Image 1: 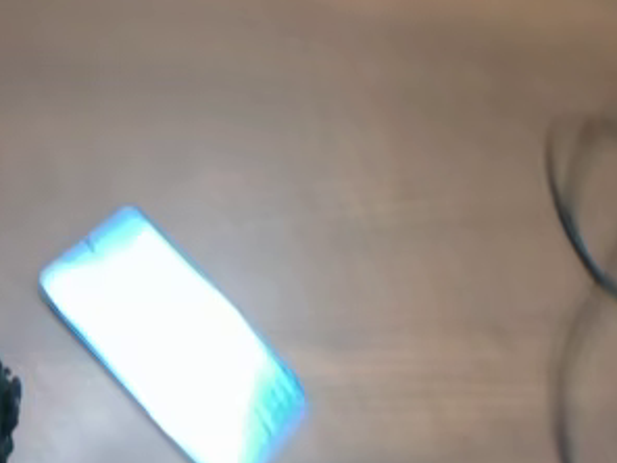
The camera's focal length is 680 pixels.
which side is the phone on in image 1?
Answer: left
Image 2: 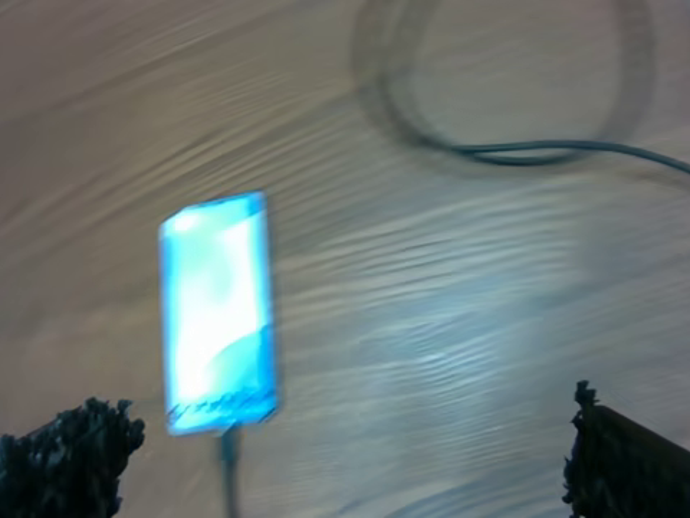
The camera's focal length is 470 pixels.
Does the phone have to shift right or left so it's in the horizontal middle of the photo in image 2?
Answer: right
